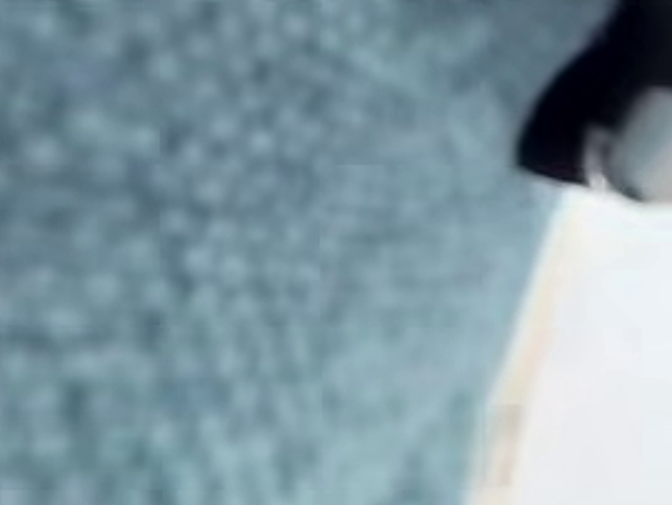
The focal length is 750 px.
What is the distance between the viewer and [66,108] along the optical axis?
1.85 inches

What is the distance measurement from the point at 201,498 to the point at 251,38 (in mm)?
35

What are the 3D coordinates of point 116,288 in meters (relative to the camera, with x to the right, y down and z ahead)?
(-0.015, 0.002, 0.052)

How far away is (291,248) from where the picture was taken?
2.42 inches

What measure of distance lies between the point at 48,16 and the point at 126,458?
0.101 feet

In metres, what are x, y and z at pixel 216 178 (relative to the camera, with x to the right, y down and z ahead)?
(-0.009, -0.005, 0.054)

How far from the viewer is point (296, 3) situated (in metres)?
0.054

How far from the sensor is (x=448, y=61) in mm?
67

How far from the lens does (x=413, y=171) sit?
72 mm

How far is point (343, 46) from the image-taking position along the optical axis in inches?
2.28

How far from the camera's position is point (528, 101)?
3.10 inches

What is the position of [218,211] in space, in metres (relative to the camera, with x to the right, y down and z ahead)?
(-0.009, -0.003, 0.055)

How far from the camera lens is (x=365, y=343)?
2.97 inches

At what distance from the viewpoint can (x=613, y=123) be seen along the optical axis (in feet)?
0.271
